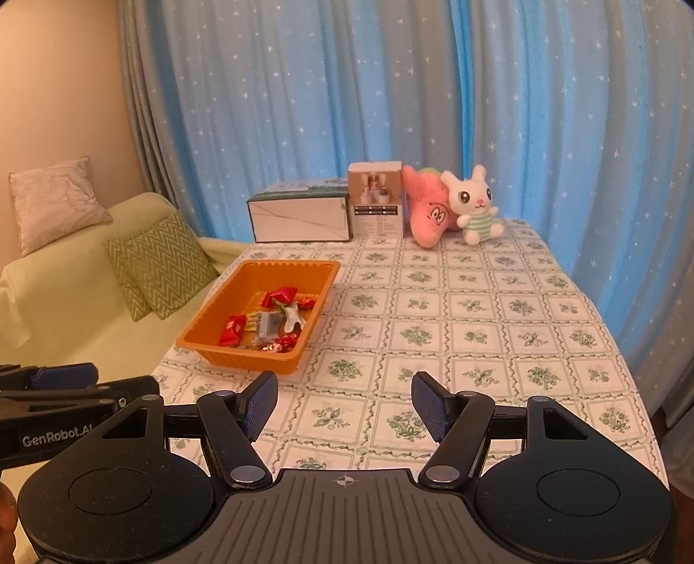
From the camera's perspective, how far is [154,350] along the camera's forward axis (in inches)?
42.06

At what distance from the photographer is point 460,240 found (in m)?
0.814

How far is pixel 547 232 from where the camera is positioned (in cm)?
95.3

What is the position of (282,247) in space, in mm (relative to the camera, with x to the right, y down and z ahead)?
(-173, -95, 883)

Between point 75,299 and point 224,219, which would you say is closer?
point 75,299

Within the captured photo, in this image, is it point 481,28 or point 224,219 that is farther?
point 224,219

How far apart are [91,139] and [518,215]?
6.351 ft

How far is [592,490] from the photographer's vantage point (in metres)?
0.040

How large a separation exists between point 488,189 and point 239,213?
113.2 centimetres

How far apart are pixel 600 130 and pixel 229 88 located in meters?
1.355

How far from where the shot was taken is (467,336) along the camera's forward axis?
523mm

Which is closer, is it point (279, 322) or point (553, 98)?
point (279, 322)

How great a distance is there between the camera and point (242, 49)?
3.333 ft

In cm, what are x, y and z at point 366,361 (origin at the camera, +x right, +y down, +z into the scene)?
(3.0, 12.3, 50.3)

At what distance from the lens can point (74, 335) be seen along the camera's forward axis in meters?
1.052

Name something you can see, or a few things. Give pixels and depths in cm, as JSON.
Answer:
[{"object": "orange tray", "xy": [199, 336], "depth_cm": 51.9}]

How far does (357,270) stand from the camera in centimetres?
73.9

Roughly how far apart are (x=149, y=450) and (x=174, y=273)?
1440 millimetres
